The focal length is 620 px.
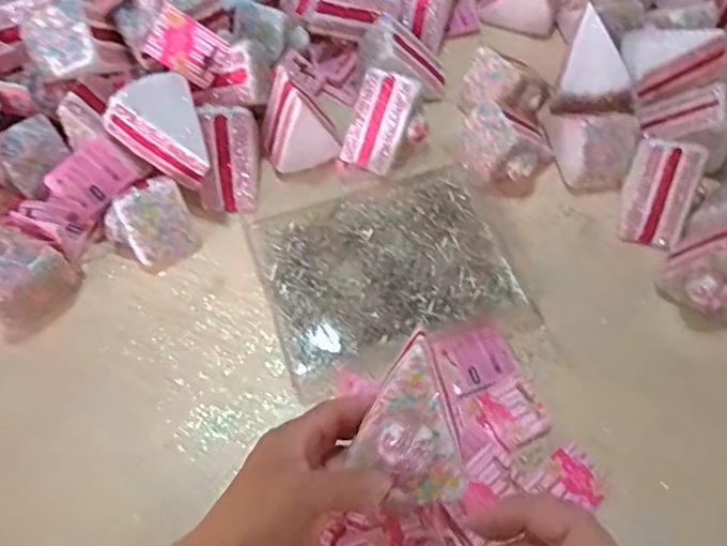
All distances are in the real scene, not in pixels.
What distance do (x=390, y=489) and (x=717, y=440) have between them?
1.022 ft

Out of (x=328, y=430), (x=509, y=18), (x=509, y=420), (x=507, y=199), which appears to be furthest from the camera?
(x=509, y=18)

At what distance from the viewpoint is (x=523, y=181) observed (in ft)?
1.951

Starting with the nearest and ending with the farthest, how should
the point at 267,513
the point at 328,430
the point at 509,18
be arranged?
the point at 267,513
the point at 328,430
the point at 509,18

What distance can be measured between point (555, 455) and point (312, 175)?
1.065 feet

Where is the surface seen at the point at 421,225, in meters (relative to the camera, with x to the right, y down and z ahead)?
(0.053, -0.043, 0.563)

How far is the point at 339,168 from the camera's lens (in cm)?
59.5

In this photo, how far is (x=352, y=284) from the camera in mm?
532

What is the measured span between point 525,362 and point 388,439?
0.212 m

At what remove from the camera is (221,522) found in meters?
0.314

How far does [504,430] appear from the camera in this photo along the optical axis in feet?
1.529

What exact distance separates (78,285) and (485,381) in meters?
0.356

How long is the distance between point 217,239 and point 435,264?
0.647 ft

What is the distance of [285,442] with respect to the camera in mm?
341

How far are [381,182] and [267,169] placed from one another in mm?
108

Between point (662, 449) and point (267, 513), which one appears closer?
point (267, 513)

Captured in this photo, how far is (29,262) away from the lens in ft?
1.623

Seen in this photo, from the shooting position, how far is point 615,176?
0.578m

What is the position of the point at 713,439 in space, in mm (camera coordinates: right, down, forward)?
(279, 133, 494)

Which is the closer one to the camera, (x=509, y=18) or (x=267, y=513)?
(x=267, y=513)

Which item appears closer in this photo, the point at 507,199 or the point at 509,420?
the point at 509,420

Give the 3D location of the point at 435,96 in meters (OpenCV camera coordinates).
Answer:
(0.073, -0.179, 0.629)

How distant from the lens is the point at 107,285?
0.534 meters
